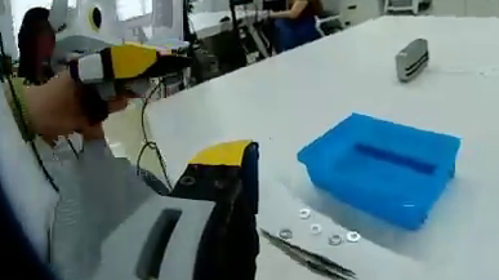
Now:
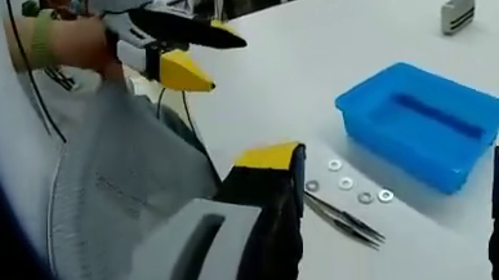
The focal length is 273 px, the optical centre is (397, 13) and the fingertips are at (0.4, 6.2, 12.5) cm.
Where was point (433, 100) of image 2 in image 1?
[389, 145]
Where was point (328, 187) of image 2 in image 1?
[300, 234]
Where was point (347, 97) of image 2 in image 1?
[308, 151]
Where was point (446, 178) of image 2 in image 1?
[409, 215]
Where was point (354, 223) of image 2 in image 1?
[326, 263]
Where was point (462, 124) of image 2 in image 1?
[419, 163]
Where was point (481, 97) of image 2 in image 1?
[434, 137]
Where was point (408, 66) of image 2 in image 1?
[362, 116]
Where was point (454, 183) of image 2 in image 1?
[417, 219]
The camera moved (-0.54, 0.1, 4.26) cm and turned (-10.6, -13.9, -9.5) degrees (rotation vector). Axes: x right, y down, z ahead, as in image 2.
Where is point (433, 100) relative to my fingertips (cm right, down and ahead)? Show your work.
Match in image 1: (389, 145)
Lens distortion: too large to triangulate
Depth by eye ≈ 34.2 cm
Right of the camera ≈ 4.8 cm
Down from the camera ≈ 11.3 cm
Offset = (right, down, depth) − fingertips = (4.8, 11.3, 34.2) − (0.4, 6.2, 12.5) = (4.4, 5.1, 21.7) cm
Is that point where the fingertips would close? no
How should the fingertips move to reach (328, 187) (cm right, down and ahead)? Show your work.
Match in image 1: (300, 234)
Lens distortion: too large to triangulate
Depth by eye ≈ 23.1 cm
Right of the camera ≈ -7.0 cm
Down from the camera ≈ 17.7 cm
Offset = (right, down, depth) − fingertips = (-7.0, 17.7, 23.1) − (0.4, 6.2, 12.5) = (-7.4, 11.5, 10.6) cm
Is that point where the fingertips would close? no
